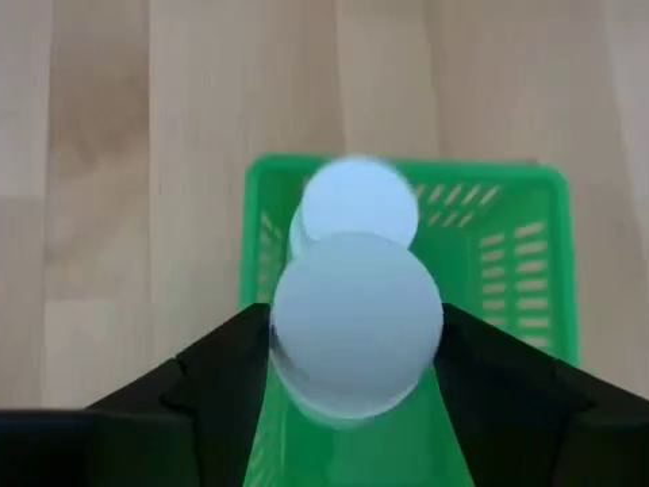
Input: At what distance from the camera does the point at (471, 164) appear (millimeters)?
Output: 159 mm
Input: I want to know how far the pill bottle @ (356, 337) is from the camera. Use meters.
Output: 0.087 m
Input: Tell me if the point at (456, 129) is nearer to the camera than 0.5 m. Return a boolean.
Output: true
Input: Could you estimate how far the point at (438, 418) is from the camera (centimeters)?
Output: 19.0 cm
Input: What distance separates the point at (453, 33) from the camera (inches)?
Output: 8.8 in
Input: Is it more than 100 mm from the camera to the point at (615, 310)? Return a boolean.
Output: true
